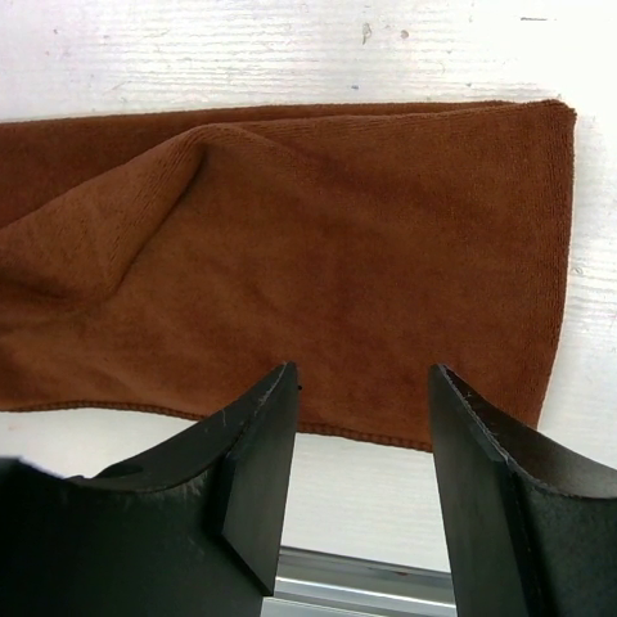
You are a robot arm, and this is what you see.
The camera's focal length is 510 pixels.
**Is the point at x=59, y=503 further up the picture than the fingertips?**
No.

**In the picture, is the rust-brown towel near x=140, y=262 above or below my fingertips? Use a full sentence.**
The rust-brown towel near x=140, y=262 appears above the fingertips in the picture.

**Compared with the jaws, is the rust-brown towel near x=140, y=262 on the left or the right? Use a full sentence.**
Relative to my fingers, the rust-brown towel near x=140, y=262 is on my left.

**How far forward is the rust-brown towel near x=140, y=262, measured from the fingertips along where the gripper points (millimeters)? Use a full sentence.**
Projected onto the approach axis, the distance from the fingertips to the rust-brown towel near x=140, y=262 comes to 90mm.

